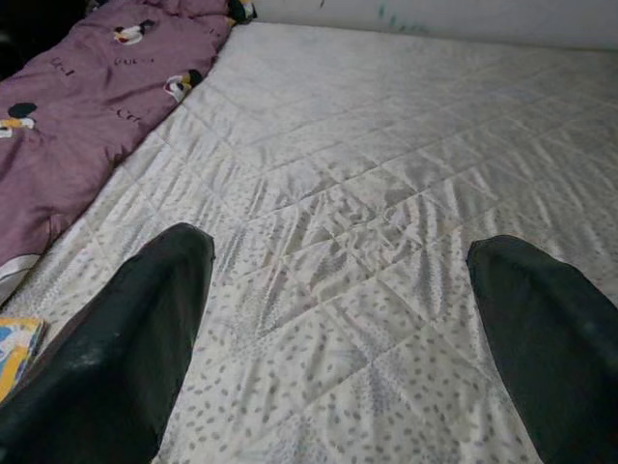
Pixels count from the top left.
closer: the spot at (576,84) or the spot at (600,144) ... spot at (600,144)
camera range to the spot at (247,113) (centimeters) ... 85
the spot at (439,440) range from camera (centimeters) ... 40
